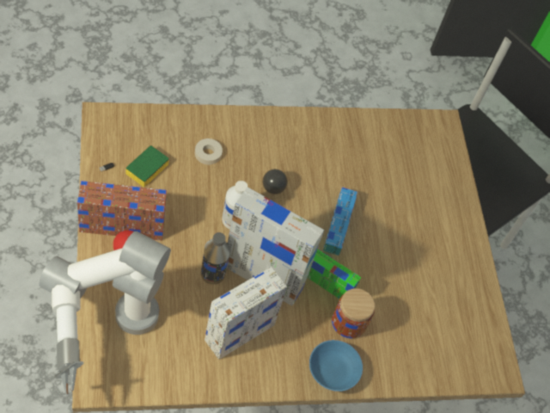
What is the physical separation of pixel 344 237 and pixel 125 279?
0.611 meters

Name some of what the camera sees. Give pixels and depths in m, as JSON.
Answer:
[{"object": "bottle", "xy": [215, 259], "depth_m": 2.142}, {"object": "sponge", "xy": [147, 166], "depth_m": 2.367}]

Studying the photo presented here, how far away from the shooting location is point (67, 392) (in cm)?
190.8

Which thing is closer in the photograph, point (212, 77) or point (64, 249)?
point (64, 249)

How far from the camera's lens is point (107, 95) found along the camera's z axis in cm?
369.4

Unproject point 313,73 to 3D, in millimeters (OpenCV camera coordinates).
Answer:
(163, -566, 3911)

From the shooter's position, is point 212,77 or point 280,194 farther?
point 212,77

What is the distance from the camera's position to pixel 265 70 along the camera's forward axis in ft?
12.735

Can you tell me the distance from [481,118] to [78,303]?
6.012 feet

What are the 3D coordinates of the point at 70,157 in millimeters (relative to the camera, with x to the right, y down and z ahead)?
(-785, -189, 3513)

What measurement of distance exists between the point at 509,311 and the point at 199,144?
1558mm

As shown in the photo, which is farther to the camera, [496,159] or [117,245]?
[496,159]

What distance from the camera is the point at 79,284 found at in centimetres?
199.4

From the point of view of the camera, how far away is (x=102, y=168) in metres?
2.373

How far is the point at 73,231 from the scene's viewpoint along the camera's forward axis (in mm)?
3343

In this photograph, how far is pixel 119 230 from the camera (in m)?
2.254

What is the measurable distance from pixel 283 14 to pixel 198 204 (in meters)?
1.921

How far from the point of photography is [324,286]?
2.271 metres
